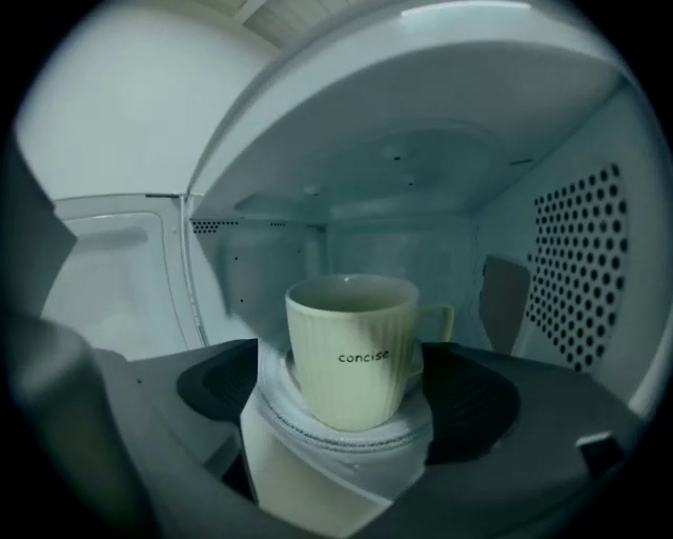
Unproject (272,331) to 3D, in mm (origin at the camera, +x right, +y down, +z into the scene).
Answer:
(-107, 104, 241)

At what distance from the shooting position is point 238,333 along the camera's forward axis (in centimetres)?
19.3

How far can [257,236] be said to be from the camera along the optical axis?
222mm

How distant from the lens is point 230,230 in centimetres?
18.5

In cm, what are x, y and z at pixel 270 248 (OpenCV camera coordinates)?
(-10.8, -3.1, 24.4)

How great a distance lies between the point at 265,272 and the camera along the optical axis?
23.9 centimetres

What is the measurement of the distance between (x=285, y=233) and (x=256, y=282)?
9.9 cm

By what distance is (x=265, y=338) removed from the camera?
22.4 cm

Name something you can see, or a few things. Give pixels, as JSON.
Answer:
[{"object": "cream ribbed cup", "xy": [352, 358]}]

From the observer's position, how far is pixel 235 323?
0.189 m

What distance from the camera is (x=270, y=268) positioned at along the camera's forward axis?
247 millimetres

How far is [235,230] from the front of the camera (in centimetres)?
19.0
